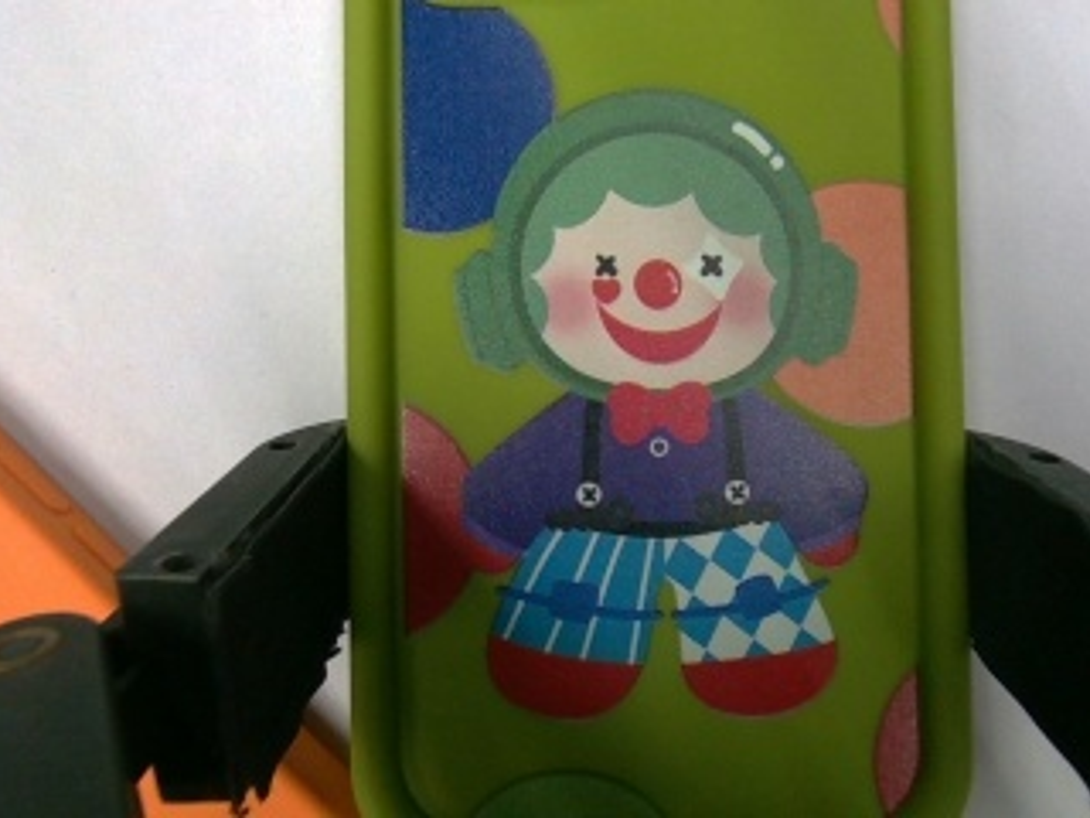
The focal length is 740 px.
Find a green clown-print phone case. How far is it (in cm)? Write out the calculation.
Location: (652, 427)
Endpoints: (352, 409), (958, 409)
Size in pixels = 958 - 352 = 606 px
Physical size ~ 6.5 cm
Depth = focal length * physical size / size in pixels = 740 * 6.5 / 606 = 7.9 cm
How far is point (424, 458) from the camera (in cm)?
8.0
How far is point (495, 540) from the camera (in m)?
0.08
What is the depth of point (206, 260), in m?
0.10
